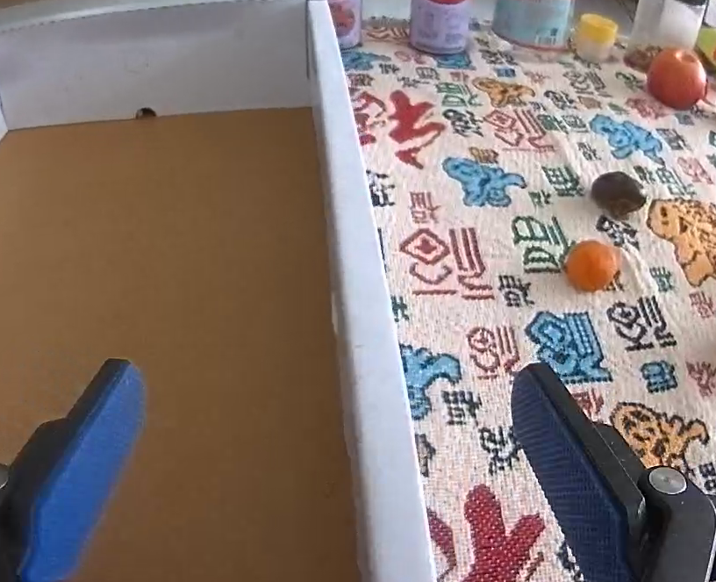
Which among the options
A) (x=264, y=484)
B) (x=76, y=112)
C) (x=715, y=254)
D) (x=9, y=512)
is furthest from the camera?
(x=76, y=112)

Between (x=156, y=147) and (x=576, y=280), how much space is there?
0.320 metres

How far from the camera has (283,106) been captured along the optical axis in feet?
1.407

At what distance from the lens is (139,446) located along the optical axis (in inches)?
9.37

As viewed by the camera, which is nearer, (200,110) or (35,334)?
(35,334)

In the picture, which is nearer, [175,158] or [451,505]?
[451,505]

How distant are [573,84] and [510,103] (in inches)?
3.81

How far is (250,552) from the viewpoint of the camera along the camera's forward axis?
21.0 centimetres

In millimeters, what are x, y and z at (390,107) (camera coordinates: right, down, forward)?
(29, -159, 453)

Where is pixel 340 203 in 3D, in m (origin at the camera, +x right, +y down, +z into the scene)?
(-0.007, -0.035, 0.214)

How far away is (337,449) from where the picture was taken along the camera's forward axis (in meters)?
0.246

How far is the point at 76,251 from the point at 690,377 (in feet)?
1.278

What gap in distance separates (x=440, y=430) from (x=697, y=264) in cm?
23.3

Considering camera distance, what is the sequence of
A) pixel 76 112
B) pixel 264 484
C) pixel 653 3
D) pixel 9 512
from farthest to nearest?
pixel 653 3 > pixel 76 112 > pixel 264 484 > pixel 9 512

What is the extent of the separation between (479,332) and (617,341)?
0.087m

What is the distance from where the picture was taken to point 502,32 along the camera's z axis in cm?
53.1

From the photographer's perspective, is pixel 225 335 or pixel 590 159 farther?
pixel 590 159

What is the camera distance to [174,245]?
0.324 metres

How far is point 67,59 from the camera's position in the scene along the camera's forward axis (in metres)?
0.369

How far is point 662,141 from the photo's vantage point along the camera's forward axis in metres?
0.446

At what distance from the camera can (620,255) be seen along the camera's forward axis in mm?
342

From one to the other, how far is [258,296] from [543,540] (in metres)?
0.199

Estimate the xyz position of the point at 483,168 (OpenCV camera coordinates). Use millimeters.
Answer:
(97, -91, 399)
